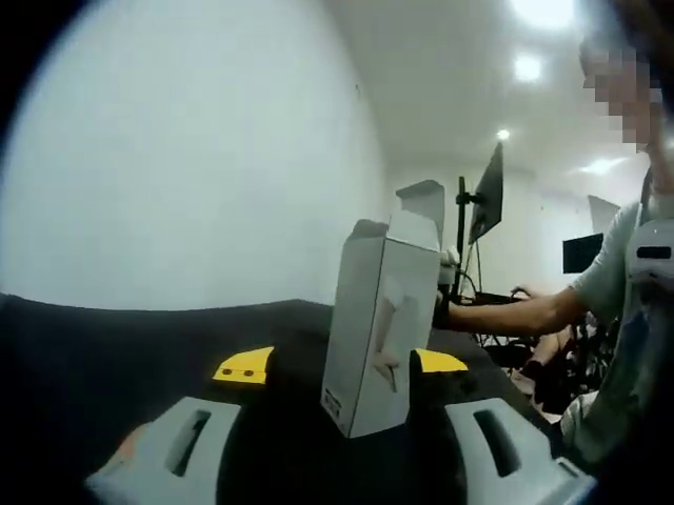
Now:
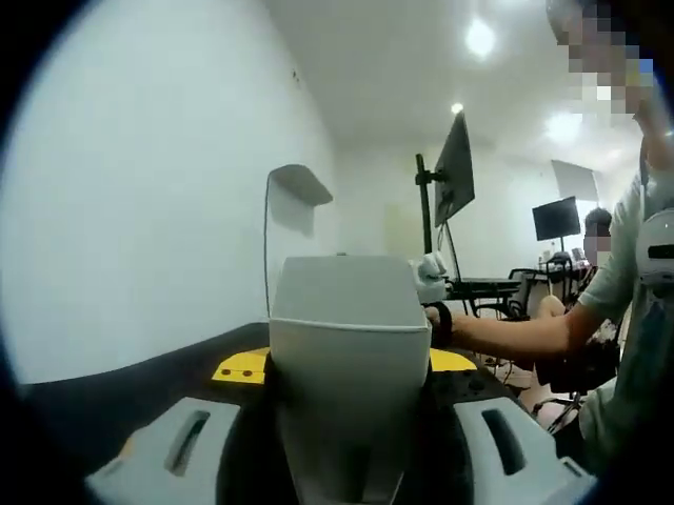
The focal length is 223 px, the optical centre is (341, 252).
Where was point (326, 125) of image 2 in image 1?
[381, 137]
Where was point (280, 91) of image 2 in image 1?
[345, 101]
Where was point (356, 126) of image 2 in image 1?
[408, 141]
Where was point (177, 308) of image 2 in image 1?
[244, 271]
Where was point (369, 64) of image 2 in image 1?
[425, 85]
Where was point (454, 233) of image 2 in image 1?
[482, 253]
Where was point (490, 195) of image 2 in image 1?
[525, 224]
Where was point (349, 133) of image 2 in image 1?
[401, 146]
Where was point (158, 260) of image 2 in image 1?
[238, 228]
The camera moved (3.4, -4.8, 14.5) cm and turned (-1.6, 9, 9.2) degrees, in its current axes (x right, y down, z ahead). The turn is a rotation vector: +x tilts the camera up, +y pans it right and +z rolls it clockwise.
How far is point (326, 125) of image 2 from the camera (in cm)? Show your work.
Same point in image 1: (381, 137)
Lens distortion: too large to triangulate
Estimated depth ≈ 208.5 cm
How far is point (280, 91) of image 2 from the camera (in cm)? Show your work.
Same point in image 1: (345, 101)
Lens distortion: too large to triangulate
Estimated depth ≈ 104.2 cm
